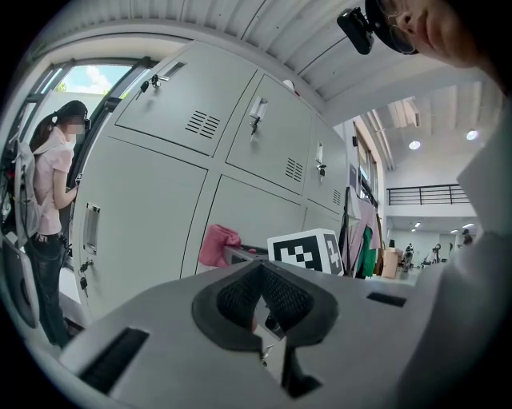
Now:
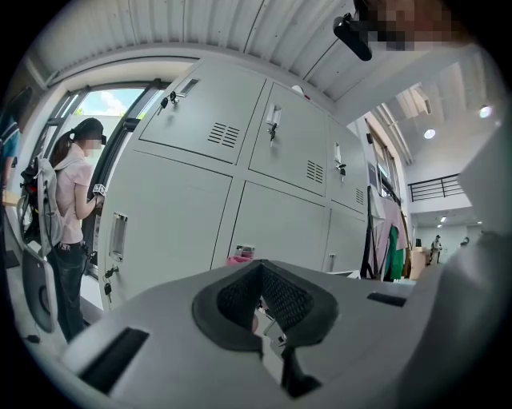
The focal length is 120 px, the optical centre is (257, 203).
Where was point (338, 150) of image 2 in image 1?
[320, 150]
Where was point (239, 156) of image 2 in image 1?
[217, 149]
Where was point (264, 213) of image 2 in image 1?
[238, 209]
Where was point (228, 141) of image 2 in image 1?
[207, 132]
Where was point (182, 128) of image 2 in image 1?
[160, 114]
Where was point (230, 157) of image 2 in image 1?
[207, 149]
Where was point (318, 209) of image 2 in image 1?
[294, 207]
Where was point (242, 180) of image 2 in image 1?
[217, 173]
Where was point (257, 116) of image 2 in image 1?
[241, 107]
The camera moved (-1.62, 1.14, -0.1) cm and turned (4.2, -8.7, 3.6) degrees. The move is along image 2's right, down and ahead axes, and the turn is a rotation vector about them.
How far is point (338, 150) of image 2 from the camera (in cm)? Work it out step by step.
Match in image 1: (320, 150)
Lens distortion: too large to triangulate
Estimated depth ≈ 42.1 cm
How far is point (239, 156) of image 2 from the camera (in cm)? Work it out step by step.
Match in image 1: (217, 149)
Lens distortion: small
Corrected for the turn = (217, 149) rotated by (-4.2, 8.7, -3.6) degrees = (234, 163)
Disparity in y = 163 − 156 = 7 px, too small to triangulate
Estimated depth ≈ 28.0 cm
